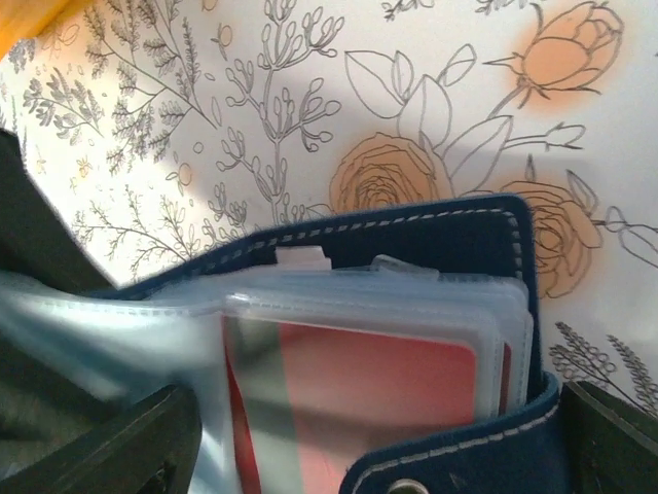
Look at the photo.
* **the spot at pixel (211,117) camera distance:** 17 cm
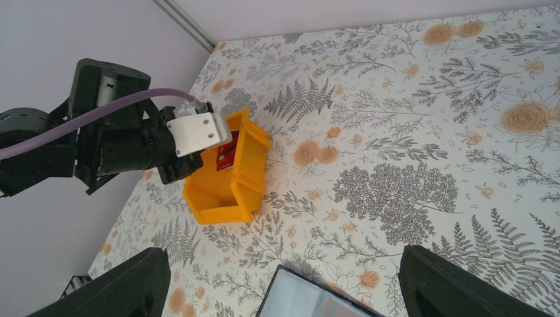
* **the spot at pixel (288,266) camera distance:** 40 cm
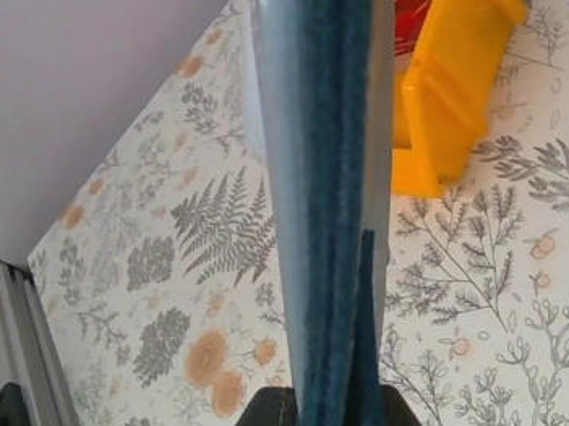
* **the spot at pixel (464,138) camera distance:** 41 cm
